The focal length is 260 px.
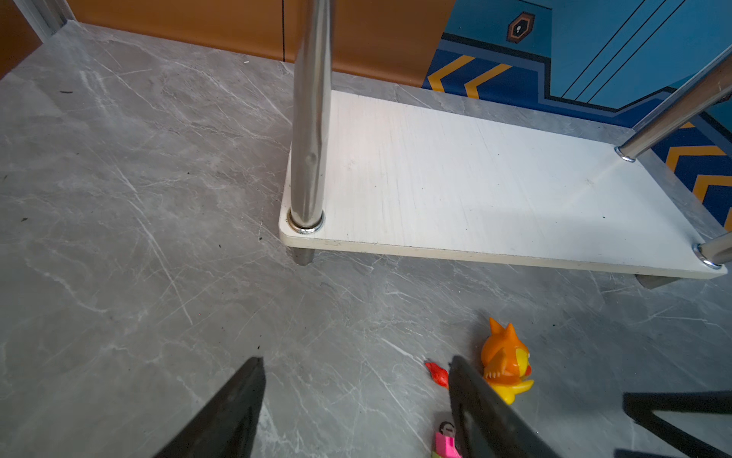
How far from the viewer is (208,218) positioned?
267mm

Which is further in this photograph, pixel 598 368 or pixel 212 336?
pixel 598 368

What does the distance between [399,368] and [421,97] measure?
16.91 inches

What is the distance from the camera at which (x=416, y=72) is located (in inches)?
20.10

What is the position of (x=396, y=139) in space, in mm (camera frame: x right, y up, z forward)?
(45, 90, 292)

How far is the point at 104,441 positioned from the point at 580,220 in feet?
1.492

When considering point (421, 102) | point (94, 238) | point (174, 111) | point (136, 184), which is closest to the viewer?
point (94, 238)

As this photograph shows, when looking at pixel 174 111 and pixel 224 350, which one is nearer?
pixel 224 350

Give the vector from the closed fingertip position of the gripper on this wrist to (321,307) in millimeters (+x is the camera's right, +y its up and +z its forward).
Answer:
(-33, -23, 149)

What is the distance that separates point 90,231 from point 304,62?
262 millimetres

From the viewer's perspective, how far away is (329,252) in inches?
10.79

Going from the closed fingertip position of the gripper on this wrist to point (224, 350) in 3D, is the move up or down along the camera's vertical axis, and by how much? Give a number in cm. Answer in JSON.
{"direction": "down", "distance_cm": 4.6}

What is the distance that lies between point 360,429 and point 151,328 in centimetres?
18.4

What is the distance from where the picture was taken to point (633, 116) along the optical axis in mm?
623

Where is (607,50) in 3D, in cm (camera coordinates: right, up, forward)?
(48.8, 31.5, 49.8)

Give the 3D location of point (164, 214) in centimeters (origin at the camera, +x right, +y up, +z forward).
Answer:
(-19.4, 0.9, 25.9)

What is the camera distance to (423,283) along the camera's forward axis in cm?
27.9

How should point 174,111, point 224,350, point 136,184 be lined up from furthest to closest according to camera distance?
point 174,111 > point 136,184 > point 224,350

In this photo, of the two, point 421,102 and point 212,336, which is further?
point 421,102

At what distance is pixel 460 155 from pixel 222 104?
324 mm

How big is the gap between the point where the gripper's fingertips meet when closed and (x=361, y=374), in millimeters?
145

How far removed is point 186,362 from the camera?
201 millimetres

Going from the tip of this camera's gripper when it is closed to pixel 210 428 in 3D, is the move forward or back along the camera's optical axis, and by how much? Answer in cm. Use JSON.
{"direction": "back", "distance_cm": 3.3}

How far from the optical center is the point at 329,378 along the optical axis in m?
0.215

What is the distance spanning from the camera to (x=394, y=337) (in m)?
0.243

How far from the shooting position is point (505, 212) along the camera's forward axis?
0.268 metres

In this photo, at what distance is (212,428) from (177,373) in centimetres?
18.0
